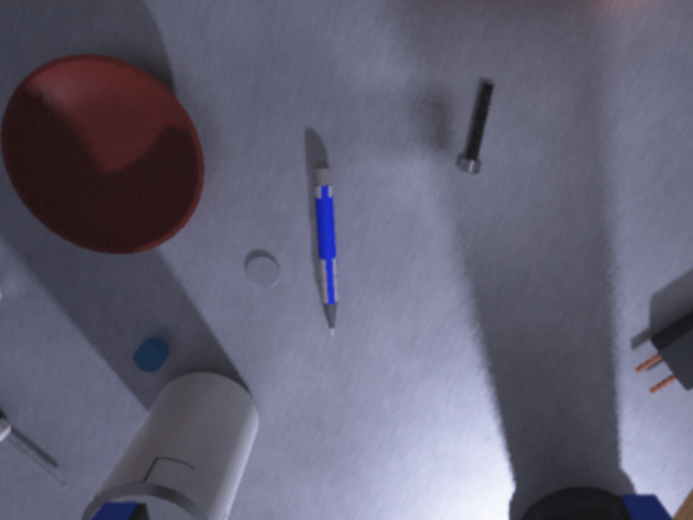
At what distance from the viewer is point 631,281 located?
40.1 centimetres

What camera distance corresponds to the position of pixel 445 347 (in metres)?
0.422

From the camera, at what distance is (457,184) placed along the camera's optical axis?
0.390 meters

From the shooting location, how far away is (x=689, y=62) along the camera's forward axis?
1.182 ft

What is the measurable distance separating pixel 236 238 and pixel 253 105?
0.077 metres

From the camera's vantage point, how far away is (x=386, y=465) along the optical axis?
1.483ft

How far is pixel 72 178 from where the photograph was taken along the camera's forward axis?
0.399 m

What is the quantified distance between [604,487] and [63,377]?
0.369 meters

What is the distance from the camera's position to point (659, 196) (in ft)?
1.258

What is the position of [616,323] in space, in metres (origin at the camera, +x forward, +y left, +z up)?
(0.410, -0.171, -0.040)

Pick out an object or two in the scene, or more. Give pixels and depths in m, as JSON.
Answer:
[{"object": "bolt", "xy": [477, 132], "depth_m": 0.371}, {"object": "coin", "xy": [263, 271], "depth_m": 0.412}, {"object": "can", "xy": [184, 472], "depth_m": 0.339}, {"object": "charger", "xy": [692, 350], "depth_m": 0.394}, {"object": "bowl", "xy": [102, 154], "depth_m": 0.395}, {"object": "pen", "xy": [326, 241], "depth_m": 0.395}]

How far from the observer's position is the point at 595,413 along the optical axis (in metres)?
0.430

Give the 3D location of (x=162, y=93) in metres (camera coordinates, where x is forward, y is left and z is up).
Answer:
(0.368, 0.094, 0.086)
